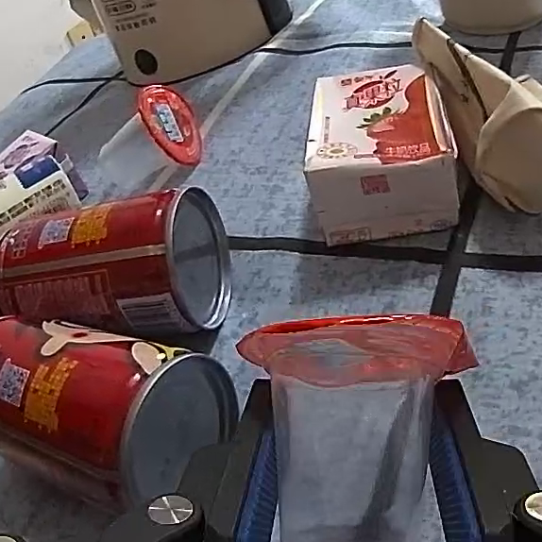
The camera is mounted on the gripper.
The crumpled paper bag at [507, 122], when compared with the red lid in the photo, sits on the right.
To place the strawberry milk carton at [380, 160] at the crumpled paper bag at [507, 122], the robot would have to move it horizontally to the right in the image.
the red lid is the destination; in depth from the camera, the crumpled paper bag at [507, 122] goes farther
